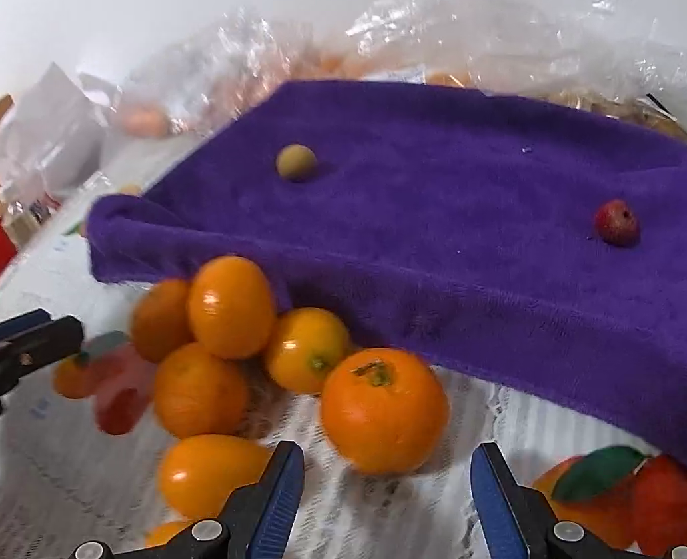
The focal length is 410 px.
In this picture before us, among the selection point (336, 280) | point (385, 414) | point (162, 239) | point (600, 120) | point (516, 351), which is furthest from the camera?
point (600, 120)

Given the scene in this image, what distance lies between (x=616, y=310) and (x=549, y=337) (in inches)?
2.16

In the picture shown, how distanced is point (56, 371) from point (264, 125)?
22.0cm

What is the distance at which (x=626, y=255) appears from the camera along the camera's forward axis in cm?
17.6

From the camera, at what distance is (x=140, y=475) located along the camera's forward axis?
14.1cm

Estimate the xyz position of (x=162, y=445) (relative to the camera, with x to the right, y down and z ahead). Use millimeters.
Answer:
(-78, 66, 150)

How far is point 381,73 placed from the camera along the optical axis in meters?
0.32

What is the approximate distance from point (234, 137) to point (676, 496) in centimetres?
32.4

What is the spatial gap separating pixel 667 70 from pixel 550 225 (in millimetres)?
167

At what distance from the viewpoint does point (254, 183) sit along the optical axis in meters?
0.26

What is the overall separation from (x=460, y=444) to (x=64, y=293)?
0.883 feet

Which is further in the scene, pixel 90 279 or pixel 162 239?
pixel 90 279

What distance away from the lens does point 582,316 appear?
0.389 ft

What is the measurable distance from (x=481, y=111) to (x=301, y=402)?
240mm

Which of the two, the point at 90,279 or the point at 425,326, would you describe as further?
the point at 90,279

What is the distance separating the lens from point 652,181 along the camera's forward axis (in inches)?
7.64

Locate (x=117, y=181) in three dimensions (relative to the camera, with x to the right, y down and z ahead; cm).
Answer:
(-21.9, -10.2, 34.9)

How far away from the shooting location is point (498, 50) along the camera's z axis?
28.1 centimetres

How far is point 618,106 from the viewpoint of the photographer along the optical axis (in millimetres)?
236

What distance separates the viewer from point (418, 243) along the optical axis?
20.3 centimetres

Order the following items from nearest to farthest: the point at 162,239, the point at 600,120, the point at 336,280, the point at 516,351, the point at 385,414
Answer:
the point at 385,414
the point at 516,351
the point at 336,280
the point at 162,239
the point at 600,120

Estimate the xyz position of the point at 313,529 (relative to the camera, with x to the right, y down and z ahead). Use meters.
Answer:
(-0.012, 0.082, 0.118)

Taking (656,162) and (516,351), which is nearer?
(516,351)
